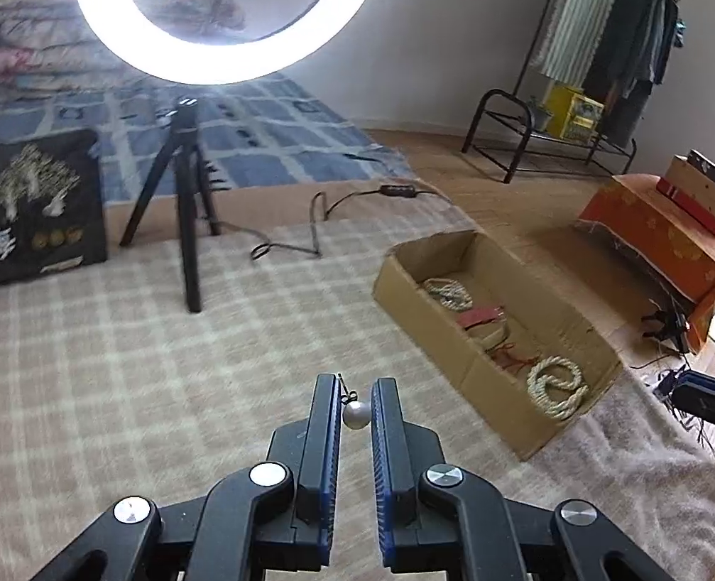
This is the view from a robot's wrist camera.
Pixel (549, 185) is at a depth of 213 centimeters.
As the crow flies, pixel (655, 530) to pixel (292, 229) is 57 centimeters.
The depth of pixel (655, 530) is 32 centimeters.
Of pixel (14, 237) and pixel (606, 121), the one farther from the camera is pixel (606, 121).
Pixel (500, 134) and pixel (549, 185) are 48 centimeters apart.
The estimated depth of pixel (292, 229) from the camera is 56 centimeters.
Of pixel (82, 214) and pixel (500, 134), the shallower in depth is pixel (82, 214).
